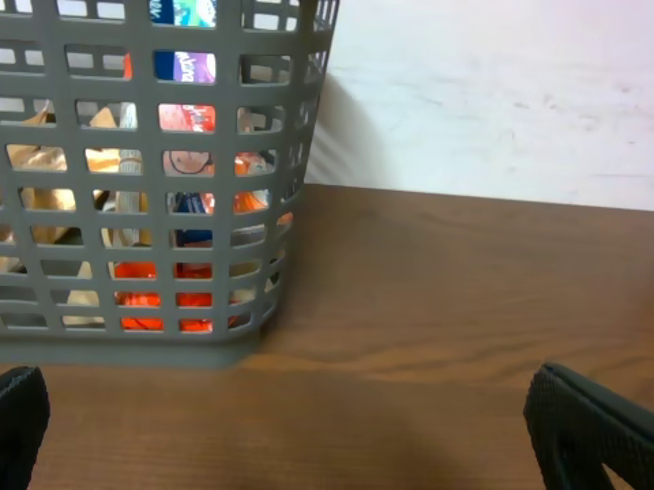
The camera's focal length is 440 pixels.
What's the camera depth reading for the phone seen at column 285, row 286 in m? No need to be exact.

Not visible

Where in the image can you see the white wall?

column 512, row 94

